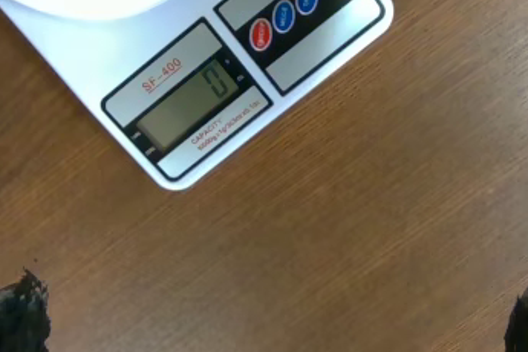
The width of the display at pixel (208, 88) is 2 cm.
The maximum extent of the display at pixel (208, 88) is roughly 5 cm.
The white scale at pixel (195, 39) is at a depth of 24 cm.
